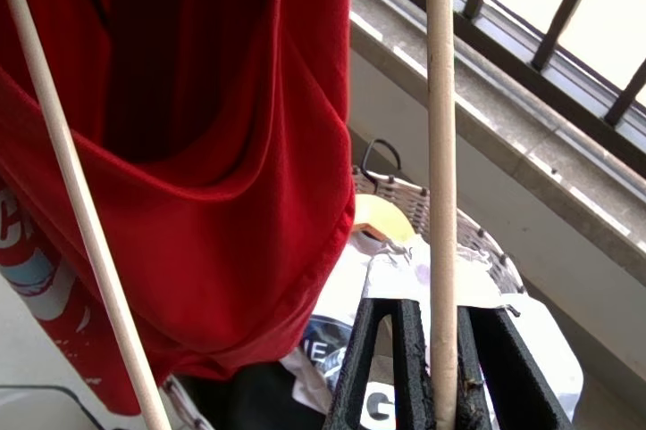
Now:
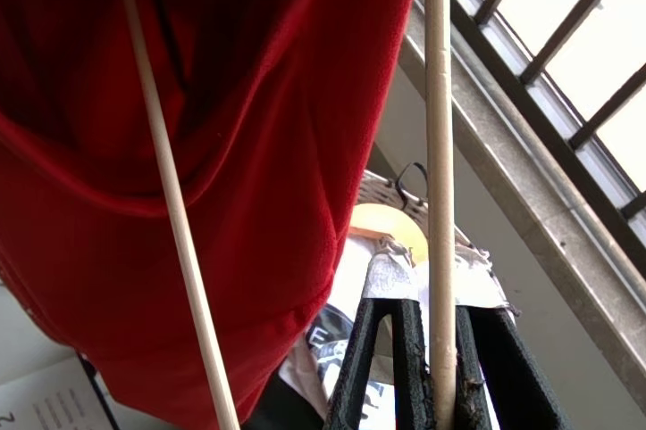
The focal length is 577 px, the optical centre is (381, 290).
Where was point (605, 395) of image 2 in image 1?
[641, 309]
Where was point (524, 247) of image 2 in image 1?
[517, 185]
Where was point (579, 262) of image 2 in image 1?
[576, 185]
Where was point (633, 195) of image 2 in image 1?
[614, 97]
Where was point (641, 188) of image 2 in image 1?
[621, 86]
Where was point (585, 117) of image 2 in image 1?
[543, 29]
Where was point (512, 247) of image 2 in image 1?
[506, 188]
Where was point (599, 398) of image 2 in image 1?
[637, 313]
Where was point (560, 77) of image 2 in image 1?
out of view
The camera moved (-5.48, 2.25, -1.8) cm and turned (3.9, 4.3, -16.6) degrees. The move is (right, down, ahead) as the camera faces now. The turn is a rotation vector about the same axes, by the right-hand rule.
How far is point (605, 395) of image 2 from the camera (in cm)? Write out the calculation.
Same point in image 1: (641, 309)
Lens distortion: small
With the camera's turn undone = (641, 309) rotated by (-3.9, -4.3, 16.6) degrees = (572, 413)
Parallax in x = 572 − 605 = -33 px
Pixels from centre = 572 − 381 = 191 px
Depth = (focal length × move right − pixels from centre × move ahead) ÷ parallax = (577 × (-5.48) − 191 × (-1.8)) ÷ (-33) = (-3161.96 − (-343.8)) ÷ (-33) = -2818.16 ÷ (-33) = 85.4 cm
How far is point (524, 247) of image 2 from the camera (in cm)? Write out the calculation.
Same point in image 1: (517, 185)
Lens distortion: small
With the camera's turn undone = (517, 185) rotated by (-3.9, -4.3, 16.6) degrees = (490, 262)
Parallax in x = 490 − 524 = -34 px
Pixels from centre = 490 − 381 = 109 px
Depth = (focal length × move right − pixels from centre × move ahead) ÷ parallax = (577 × (-5.48) − 109 × (-1.8)) ÷ (-34) = (-3161.96 − (-196.2)) ÷ (-34) = -2965.76 ÷ (-34) = 87.2 cm
